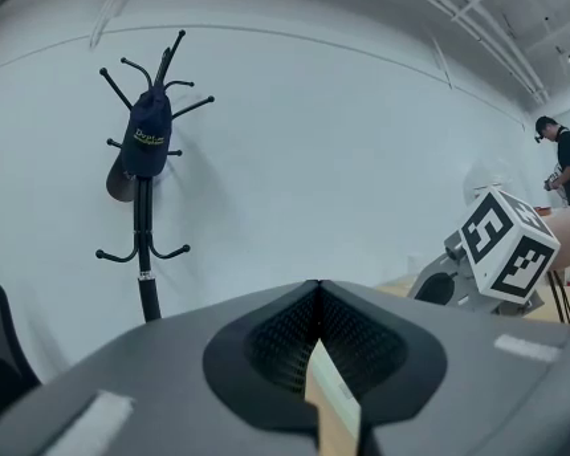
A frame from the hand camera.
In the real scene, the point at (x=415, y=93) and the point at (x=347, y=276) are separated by 128 cm, point to point.
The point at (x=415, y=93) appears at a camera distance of 98 cm.
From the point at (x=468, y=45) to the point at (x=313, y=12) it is 249 cm.
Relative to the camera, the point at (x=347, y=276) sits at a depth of 85 cm.
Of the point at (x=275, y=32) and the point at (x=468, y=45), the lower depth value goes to the point at (x=275, y=32).
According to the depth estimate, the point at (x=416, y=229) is 94 cm from the camera.
